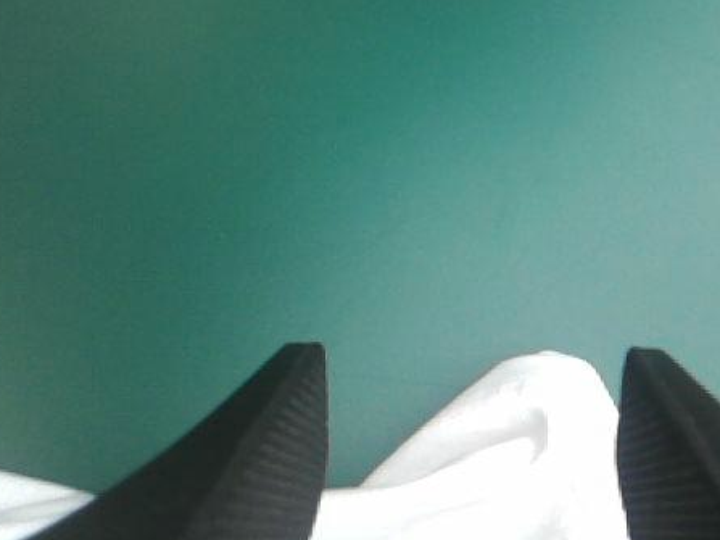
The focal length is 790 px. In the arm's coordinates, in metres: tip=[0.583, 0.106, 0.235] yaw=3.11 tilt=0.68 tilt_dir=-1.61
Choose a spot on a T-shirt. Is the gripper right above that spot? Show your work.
T-shirt: at (498, 490)
Where the gripper would land: (460, 430)
Gap right in the picture: about 0.013 m
Gap up in the picture: about -0.019 m
Picture right, in the arm's axes = (cos(yaw), sin(yaw)) = (cos(3.11), sin(3.11)) = (-1.000, 0.032)
Picture up, in the arm's axes = (-sin(yaw), cos(yaw)) = (-0.032, -1.000)
Move = gap right * picture right + gap up * picture up = 0.013 * (-1.000, 0.032) + (-0.019) * (-0.032, -1.000) = (-0.012, 0.019) m
Goal = tip + move = (0.583, 0.106) + (-0.012, 0.019) = (0.571, 0.125) m
Length of the move = sqrt((-0.012)^2 + 0.019^2) = 0.022 m
Lined up (within 0.02 m)? 0.022 >= 0.02, so no
